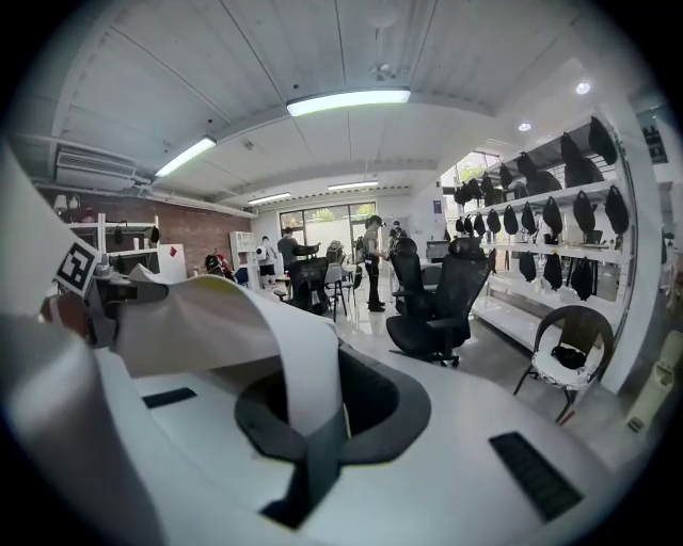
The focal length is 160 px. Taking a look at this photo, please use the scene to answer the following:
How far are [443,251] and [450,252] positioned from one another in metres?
4.042

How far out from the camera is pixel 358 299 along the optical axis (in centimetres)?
316.8

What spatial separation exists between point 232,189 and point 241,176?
768 mm

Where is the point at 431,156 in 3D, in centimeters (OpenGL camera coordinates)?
(186.7, 230.5, -266.8)

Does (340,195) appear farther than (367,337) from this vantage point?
Yes

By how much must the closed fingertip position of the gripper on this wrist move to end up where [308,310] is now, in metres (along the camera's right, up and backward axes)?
(-0.352, -0.428, -1.642)

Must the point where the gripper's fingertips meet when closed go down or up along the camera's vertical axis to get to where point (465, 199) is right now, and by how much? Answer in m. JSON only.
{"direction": "up", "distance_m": 0.929}

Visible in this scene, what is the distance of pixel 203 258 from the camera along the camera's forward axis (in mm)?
3347

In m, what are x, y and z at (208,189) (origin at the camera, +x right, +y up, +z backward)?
(-3.178, 1.892, -2.995)

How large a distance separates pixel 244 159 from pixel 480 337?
4388 mm

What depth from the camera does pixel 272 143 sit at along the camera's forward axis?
2.054 metres

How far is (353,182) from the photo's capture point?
336.0 cm

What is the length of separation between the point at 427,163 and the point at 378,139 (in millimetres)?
1473

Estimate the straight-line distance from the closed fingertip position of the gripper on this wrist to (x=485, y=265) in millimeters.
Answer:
1208

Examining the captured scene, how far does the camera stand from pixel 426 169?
2956 mm

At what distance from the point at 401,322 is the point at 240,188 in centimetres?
438.3

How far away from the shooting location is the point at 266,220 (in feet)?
15.356

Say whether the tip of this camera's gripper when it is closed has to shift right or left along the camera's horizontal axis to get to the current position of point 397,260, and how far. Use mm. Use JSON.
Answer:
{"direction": "right", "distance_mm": 569}

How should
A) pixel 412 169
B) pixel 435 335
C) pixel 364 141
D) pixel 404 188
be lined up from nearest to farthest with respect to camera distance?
pixel 435 335 < pixel 364 141 < pixel 412 169 < pixel 404 188

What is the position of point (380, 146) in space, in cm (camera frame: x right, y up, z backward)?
(70.1, 216.0, -242.7)

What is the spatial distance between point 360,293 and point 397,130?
313.2 centimetres

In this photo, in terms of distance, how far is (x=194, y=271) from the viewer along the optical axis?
119.26 inches

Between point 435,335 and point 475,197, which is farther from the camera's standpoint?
point 475,197

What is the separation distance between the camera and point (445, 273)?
124.2cm

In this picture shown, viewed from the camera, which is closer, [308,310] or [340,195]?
[308,310]

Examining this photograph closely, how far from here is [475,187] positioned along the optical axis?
1431mm

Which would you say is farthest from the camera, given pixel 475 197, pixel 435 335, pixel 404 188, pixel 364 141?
pixel 404 188
